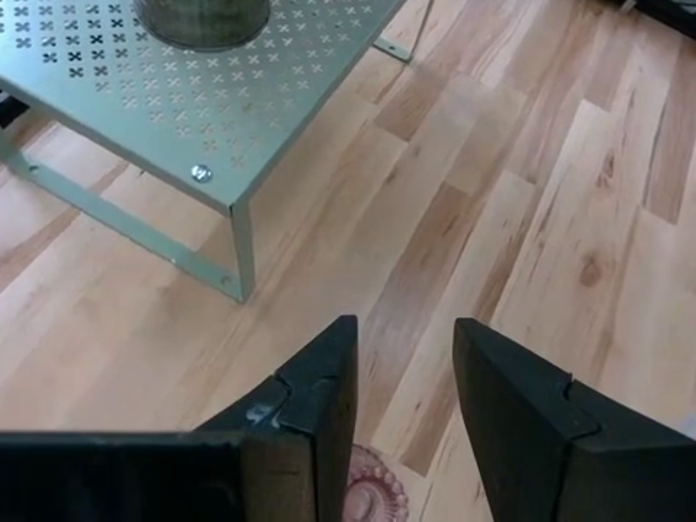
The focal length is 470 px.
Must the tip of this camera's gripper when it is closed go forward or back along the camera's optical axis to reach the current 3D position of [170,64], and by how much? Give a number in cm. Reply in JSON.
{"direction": "forward", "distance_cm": 14.7}

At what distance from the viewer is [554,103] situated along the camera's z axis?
0.492 metres

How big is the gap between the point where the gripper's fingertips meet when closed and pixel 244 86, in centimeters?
20.1

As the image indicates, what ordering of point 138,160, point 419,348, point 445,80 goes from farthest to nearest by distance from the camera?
point 445,80 > point 419,348 > point 138,160

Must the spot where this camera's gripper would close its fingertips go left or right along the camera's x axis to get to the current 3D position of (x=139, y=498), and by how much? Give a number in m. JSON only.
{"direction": "left", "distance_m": 0.030}

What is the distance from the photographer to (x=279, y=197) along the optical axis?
0.391 metres

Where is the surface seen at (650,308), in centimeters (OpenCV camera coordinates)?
(26.8, 4.2, 40.4)

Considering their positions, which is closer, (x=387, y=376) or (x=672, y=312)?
(x=387, y=376)

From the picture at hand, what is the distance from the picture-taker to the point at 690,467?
0.037 m

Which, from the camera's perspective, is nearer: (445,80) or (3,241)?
(3,241)

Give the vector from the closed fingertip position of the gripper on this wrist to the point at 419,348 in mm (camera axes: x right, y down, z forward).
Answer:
(41, 47, 246)

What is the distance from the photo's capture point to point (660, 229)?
44.5 cm

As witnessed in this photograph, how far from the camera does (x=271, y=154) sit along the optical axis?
0.794 ft

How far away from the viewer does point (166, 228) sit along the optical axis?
14.31 inches

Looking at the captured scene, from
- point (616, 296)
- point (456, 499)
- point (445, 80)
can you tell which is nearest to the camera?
point (456, 499)

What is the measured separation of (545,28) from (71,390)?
1.949ft

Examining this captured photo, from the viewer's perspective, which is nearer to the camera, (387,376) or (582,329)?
(387,376)

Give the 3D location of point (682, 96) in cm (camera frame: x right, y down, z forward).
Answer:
(39.4, -19.4, 53.6)

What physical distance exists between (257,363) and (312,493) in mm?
280

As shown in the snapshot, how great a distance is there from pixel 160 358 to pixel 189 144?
160 millimetres

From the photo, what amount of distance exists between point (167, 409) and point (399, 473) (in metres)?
0.161

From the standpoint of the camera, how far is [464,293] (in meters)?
0.381

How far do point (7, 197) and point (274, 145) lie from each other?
0.792 ft

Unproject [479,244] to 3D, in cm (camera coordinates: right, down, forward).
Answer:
(11.4, -1.4, 40.3)

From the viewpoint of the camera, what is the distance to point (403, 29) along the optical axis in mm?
501

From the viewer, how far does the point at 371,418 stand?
12.94 inches

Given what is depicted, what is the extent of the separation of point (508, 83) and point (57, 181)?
43.3 cm
